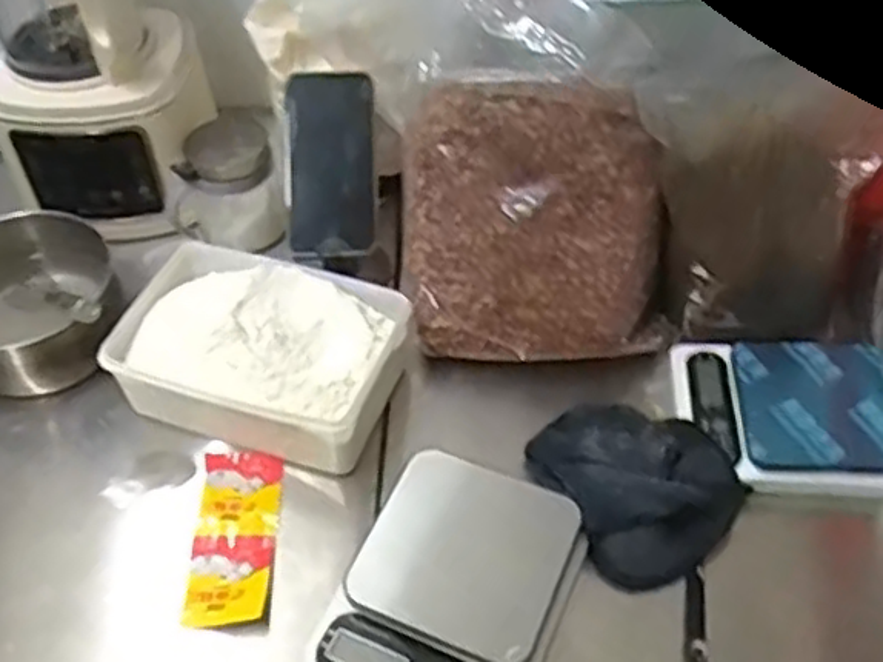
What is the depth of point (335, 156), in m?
0.804
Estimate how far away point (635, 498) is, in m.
0.673
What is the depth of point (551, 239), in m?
0.726
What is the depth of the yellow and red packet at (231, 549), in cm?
70.1
